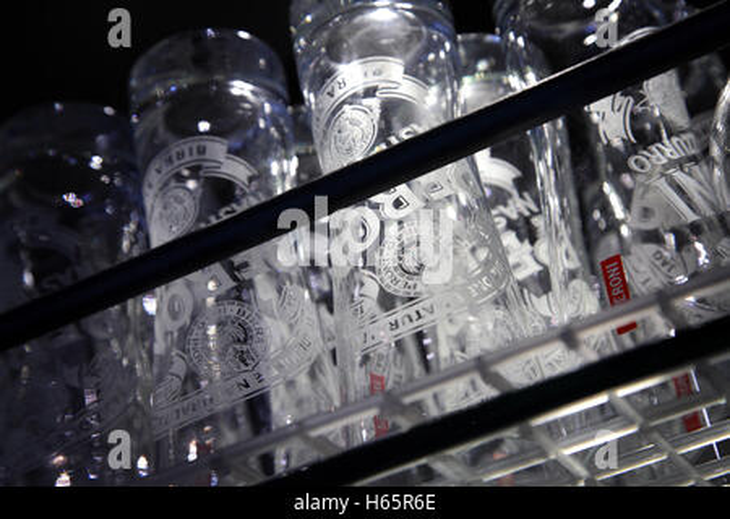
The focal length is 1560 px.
distance the red label at 617,286 and the glass beer mug at 250,292
1. 4cm
2. 14cm
3. 7cm
Answer: 2. 14cm
Which thing is bigger actually, the red label at 617,286 or the glass beer mug at 250,292?
1. the glass beer mug
2. the red label
Answer: 1. the glass beer mug
the depth at the red label at 617,286?
1. 37cm
2. 58cm
Answer: 2. 58cm
